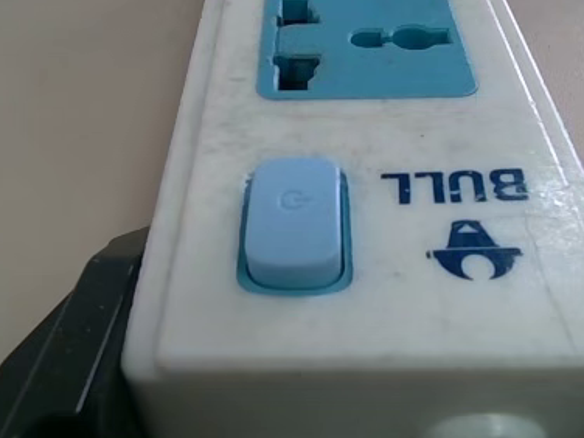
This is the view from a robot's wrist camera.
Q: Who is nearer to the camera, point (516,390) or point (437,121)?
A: Point (516,390).
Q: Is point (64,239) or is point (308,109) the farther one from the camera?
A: Point (64,239).
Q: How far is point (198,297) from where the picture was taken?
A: Approx. 0.068 m.
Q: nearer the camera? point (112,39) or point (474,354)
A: Point (474,354).
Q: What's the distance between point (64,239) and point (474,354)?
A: Approx. 0.081 m.
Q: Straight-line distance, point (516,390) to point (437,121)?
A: Approx. 0.039 m.
